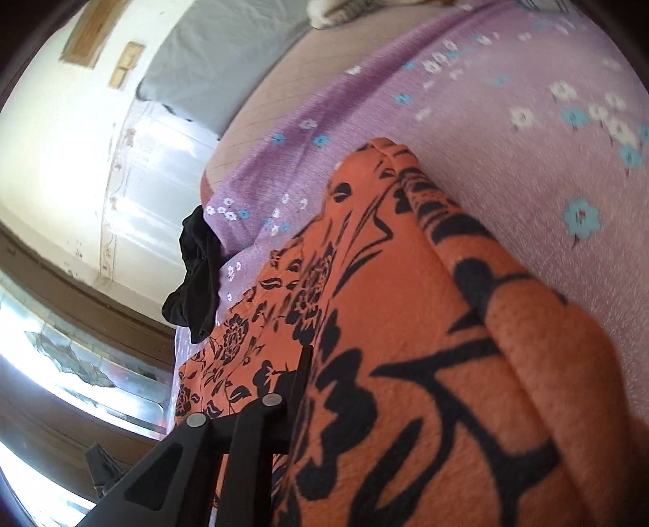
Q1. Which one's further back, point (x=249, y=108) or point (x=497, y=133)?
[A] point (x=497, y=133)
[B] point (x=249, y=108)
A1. B

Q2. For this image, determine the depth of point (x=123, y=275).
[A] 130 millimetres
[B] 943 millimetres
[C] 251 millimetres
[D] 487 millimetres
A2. B

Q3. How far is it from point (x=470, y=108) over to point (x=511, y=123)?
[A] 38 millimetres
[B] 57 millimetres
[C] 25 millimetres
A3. B

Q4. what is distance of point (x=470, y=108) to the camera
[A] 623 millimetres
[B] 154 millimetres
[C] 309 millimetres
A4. B

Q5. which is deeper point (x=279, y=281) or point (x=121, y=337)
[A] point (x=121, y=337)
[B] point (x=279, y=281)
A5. A

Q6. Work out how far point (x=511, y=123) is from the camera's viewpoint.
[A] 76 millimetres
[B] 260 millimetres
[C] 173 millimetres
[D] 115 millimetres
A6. D

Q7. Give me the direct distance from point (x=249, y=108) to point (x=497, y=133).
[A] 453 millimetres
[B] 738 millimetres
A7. A

